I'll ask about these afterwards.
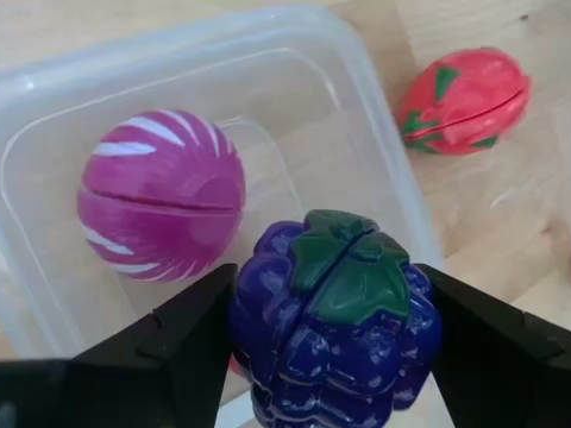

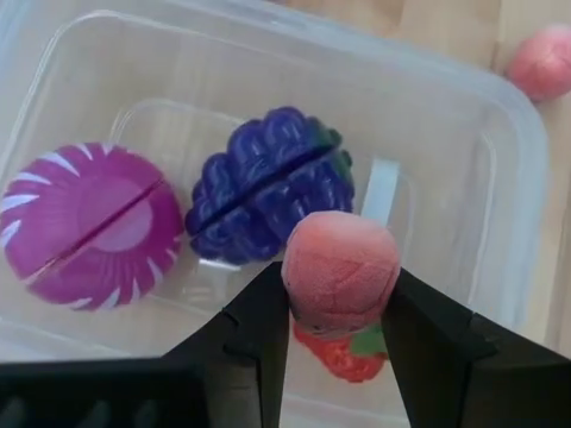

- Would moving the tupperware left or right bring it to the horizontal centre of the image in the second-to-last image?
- Right
